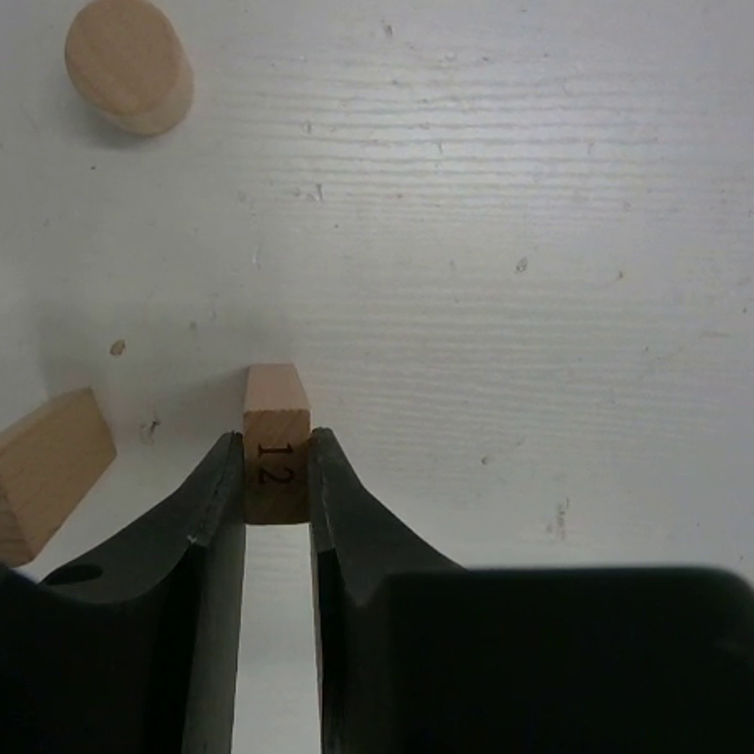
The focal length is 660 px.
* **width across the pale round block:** 3 centimetres
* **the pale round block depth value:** 17 centimetres
